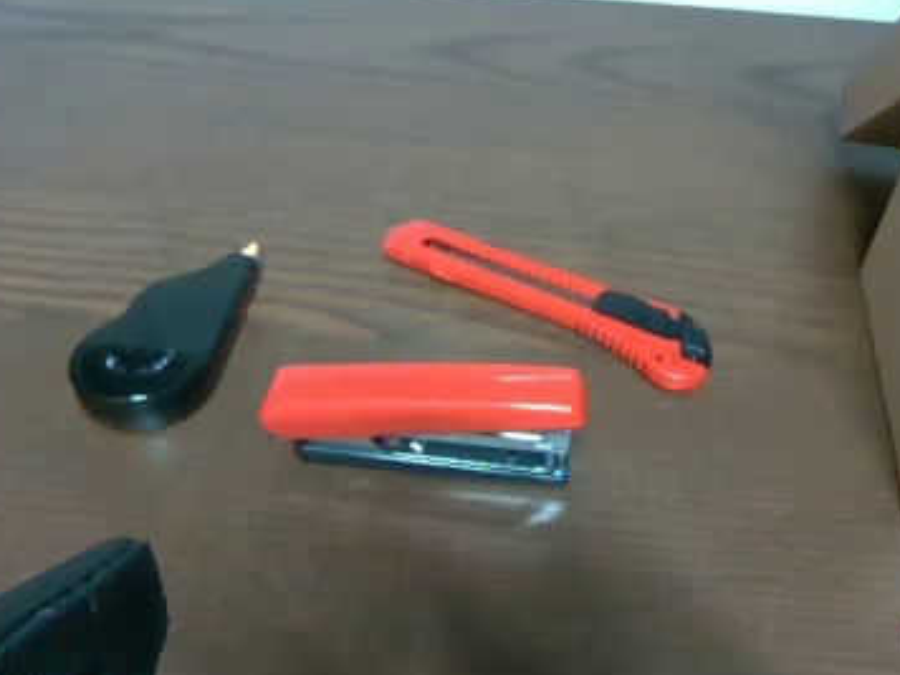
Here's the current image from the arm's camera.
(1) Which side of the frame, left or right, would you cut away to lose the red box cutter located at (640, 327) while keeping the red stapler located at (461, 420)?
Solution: right
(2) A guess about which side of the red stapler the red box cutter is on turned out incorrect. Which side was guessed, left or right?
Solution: left
